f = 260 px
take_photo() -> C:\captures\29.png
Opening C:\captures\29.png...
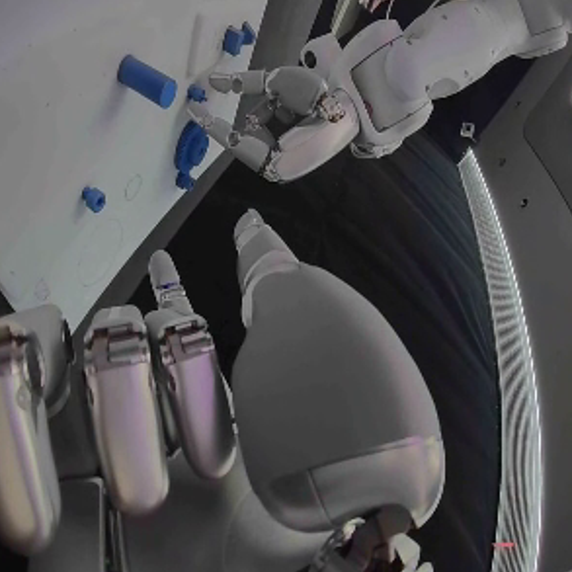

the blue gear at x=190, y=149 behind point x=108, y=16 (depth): 18 centimetres
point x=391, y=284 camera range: 117 centimetres
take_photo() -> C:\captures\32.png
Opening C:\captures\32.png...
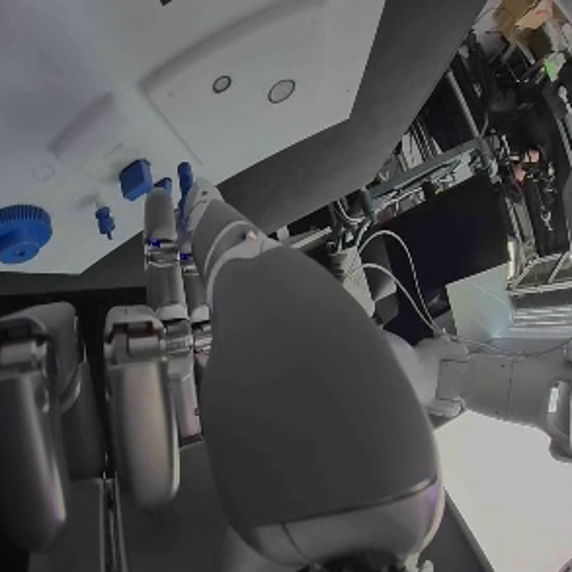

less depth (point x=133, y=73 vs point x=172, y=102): Point x=133, y=73
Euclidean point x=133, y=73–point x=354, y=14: 14 centimetres
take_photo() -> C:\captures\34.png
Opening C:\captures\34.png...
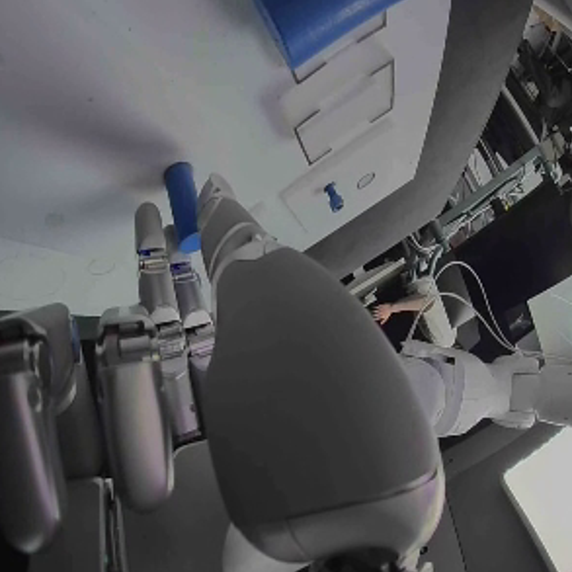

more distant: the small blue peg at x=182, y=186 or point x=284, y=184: Point x=284, y=184
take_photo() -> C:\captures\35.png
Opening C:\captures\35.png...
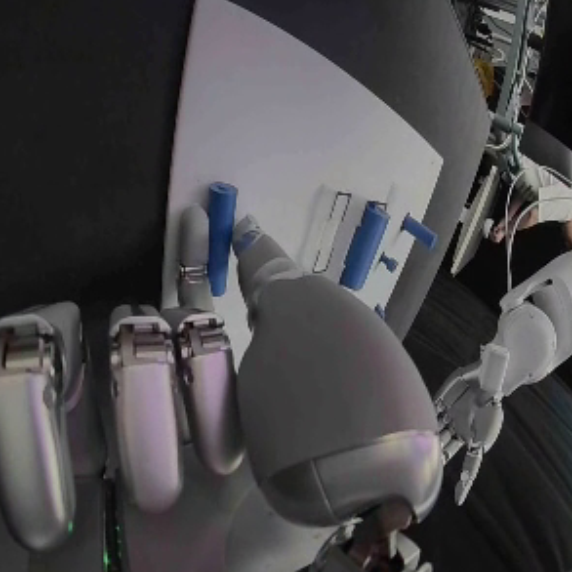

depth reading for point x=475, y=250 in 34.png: 119 centimetres
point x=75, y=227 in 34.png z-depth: 12 centimetres
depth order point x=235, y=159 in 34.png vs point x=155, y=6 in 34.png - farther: Point x=235, y=159 in 34.png
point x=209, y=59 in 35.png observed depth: 9 centimetres
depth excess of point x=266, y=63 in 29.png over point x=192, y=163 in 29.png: 14 centimetres
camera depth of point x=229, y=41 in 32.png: 12 centimetres
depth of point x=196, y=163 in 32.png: 21 centimetres
